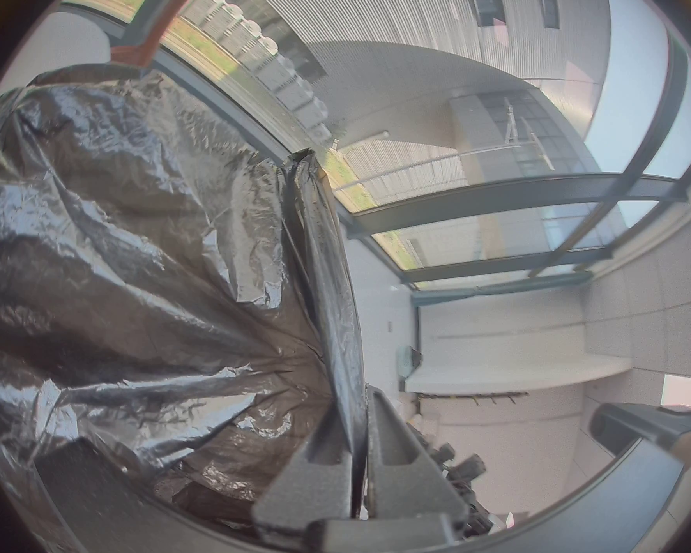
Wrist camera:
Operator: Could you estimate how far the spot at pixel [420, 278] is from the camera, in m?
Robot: It's roughly 2.47 metres from the lens.
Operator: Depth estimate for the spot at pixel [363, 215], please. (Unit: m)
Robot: The spot at pixel [363, 215] sits about 1.34 metres away.
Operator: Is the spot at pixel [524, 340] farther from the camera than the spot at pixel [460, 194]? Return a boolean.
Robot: true
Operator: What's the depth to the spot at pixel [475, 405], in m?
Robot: Close to 2.67 metres.
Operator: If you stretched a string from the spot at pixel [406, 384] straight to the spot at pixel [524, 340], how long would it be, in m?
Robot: Estimated: 2.09 metres.
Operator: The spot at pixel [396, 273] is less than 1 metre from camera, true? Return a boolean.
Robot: false
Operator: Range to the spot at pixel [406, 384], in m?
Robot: Estimated at 2.39 metres.
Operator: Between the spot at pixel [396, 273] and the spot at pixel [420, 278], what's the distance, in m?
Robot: About 0.31 metres apart.
